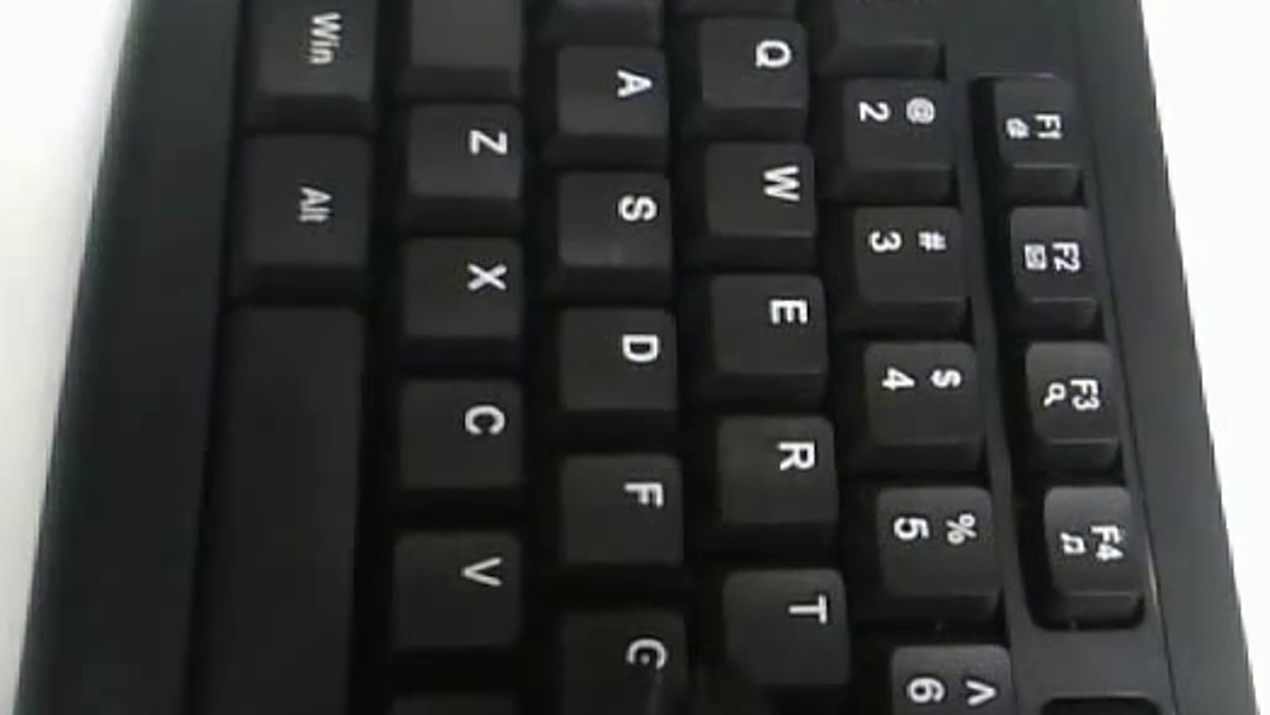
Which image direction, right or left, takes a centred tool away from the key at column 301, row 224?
right
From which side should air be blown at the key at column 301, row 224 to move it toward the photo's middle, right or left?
left
